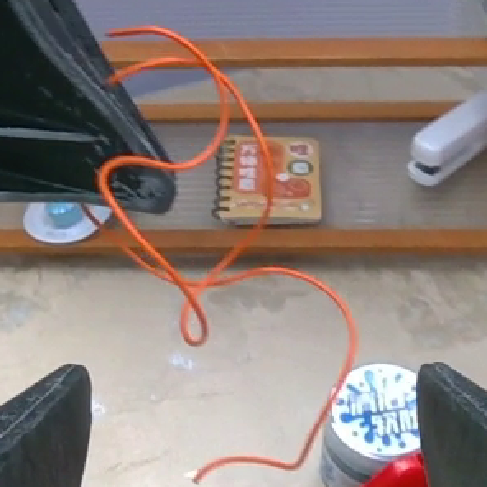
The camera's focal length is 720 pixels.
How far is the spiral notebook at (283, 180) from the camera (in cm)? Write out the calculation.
Real span ≈ 8.3 cm
Endpoints: (219, 180), (321, 180)
Span in pixels = 321 − 219 = 102 px
Distance from the camera = focal length × real span / span in pixels = 720 × 8.3 / 102 = 58.6 cm
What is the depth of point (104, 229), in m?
0.549
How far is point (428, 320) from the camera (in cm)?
52.1
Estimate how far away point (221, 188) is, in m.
0.577
